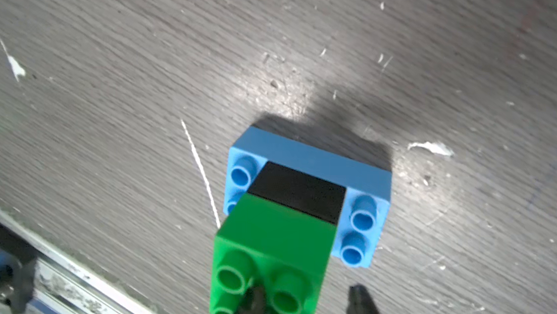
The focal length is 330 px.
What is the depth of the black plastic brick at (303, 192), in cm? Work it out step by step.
Real size ≈ 3.0 cm
Edges: (257, 175), (341, 207)
Apparent size = √((341 - 257)² + (207 - 175)²) = 90 px
Distance = focal length × real size / apparent size = 330 × 3.0 / 90 = 11.0 cm
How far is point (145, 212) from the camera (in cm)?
18.2
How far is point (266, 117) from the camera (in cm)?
14.1
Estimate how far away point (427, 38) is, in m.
0.114
